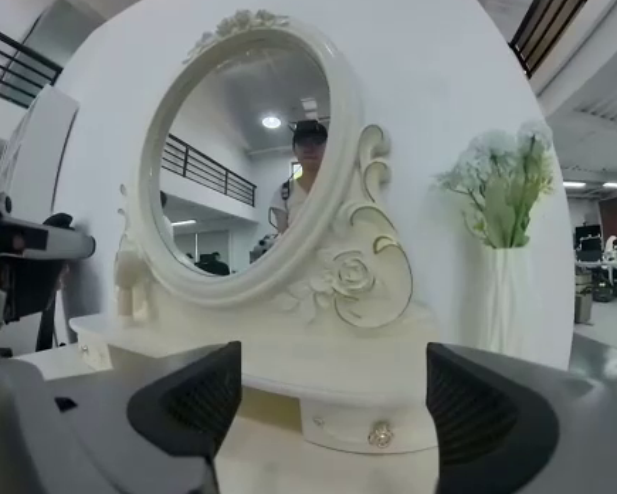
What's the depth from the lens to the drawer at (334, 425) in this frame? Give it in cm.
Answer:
18.4 cm.
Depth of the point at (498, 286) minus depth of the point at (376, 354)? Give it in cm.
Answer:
-11.3 cm.
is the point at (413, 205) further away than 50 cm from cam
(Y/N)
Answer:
N.
